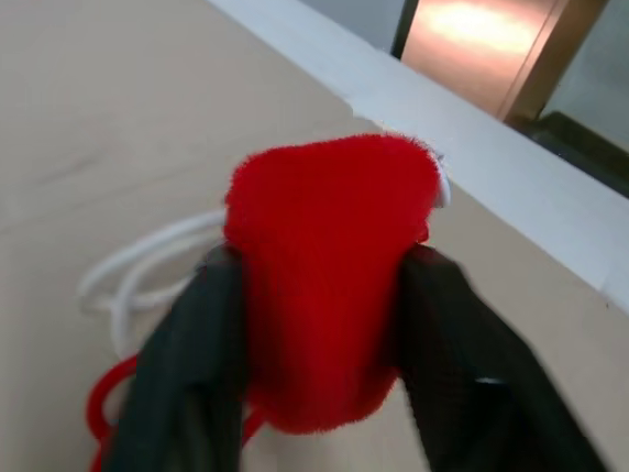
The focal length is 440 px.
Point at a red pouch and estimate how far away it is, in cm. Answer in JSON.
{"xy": [326, 286], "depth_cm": 7.4}
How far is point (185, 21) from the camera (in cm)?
35.5
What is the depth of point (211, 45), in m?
0.324
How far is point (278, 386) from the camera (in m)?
0.077
